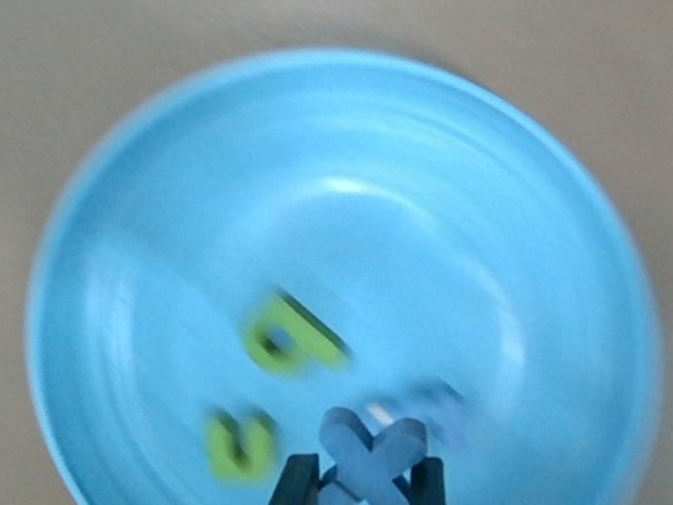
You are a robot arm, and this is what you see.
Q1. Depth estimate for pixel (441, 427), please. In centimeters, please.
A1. about 23.5 centimeters

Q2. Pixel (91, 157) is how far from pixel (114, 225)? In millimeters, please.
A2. about 30 millimeters

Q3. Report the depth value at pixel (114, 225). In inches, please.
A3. about 9.0 inches

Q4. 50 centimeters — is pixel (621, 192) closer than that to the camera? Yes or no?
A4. yes

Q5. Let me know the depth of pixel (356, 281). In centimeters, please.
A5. about 23.1 centimeters

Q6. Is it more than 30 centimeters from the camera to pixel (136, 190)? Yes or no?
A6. no

